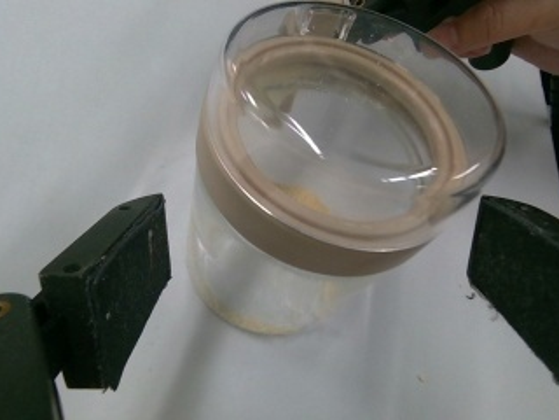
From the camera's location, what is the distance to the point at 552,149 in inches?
11.52

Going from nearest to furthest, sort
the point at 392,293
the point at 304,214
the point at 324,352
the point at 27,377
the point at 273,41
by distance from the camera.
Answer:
the point at 27,377
the point at 304,214
the point at 273,41
the point at 324,352
the point at 392,293

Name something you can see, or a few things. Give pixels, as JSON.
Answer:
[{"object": "jar", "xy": [331, 184]}]

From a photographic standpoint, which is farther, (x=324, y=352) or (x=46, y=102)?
(x=46, y=102)

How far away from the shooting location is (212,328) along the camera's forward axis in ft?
0.543

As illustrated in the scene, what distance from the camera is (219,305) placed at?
0.169m

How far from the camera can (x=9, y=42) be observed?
0.701 feet

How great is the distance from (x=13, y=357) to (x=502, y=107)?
343mm

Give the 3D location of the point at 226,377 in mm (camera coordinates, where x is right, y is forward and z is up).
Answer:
(-22, 157, -69)

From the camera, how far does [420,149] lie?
0.124m

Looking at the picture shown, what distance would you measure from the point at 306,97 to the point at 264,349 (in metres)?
0.107

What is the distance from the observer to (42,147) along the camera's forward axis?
0.615 ft

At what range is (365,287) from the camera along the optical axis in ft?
0.636

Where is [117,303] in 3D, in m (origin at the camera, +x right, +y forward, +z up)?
(-0.032, 0.076, -0.019)

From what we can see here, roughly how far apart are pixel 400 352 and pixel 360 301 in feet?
0.098

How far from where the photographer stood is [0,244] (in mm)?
161

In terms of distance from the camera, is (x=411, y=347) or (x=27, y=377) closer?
(x=27, y=377)

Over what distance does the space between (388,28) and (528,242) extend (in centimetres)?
10.0
